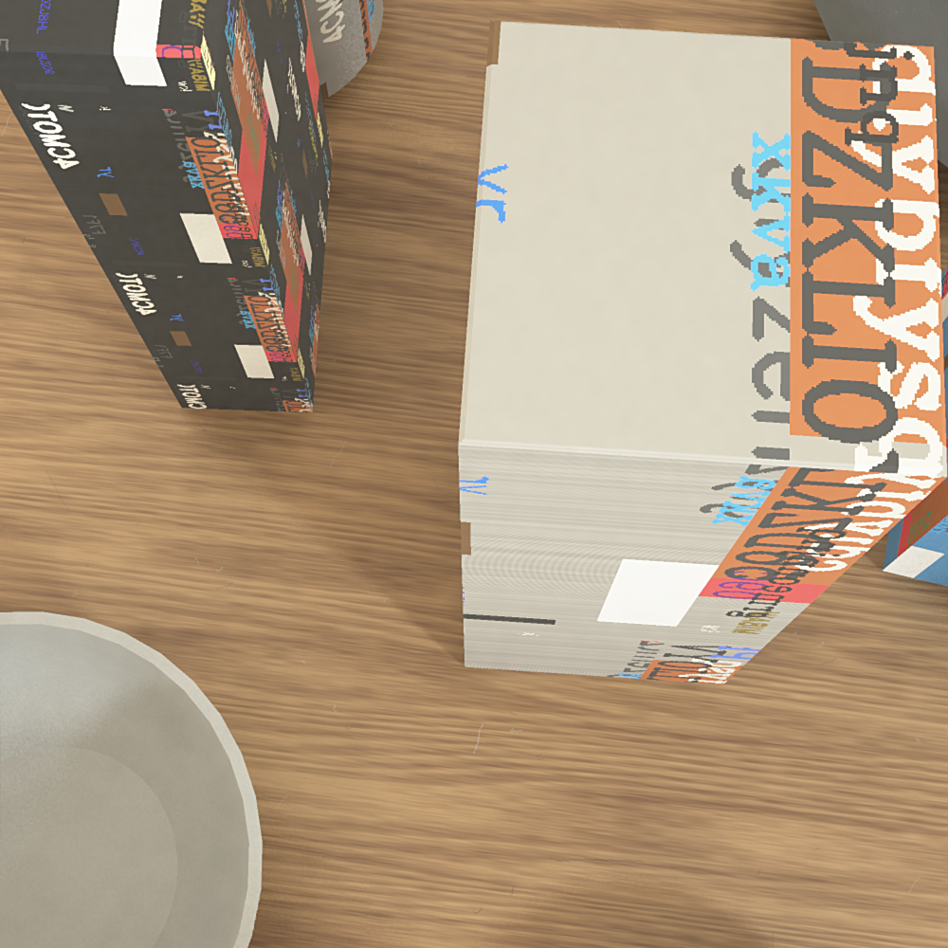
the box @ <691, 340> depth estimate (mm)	209
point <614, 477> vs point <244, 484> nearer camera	point <614, 477>
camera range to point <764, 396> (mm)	207
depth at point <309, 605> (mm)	393
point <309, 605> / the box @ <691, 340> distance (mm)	207
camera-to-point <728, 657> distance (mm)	348
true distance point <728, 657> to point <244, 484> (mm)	144
